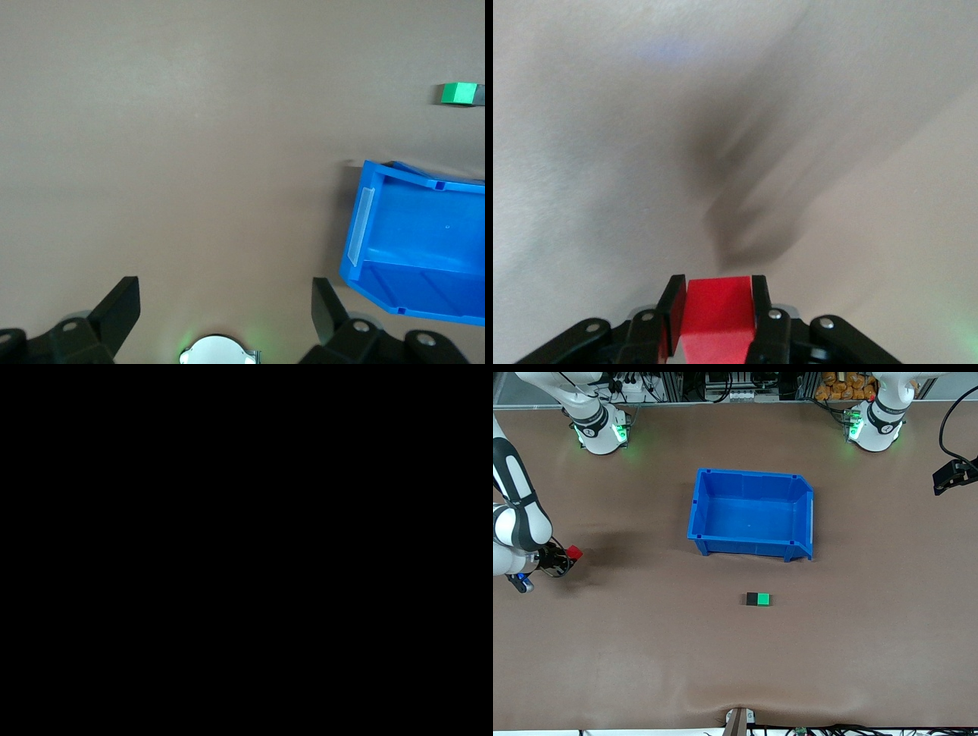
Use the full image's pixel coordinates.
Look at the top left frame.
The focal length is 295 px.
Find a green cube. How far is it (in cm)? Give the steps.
Location: (458, 93)
Edge pixels: (458, 103), (459, 83)
Size in the image = sqrt((459 - 458)**2 + (103 - 83)**2) = 20 px
Real size ~ 3.4 cm
Depth = focal length * real size / size in the image = 295 * 3.4 / 20 = 50.1 cm
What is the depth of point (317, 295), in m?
0.141
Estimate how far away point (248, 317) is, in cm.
69.6
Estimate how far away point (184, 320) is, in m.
0.713
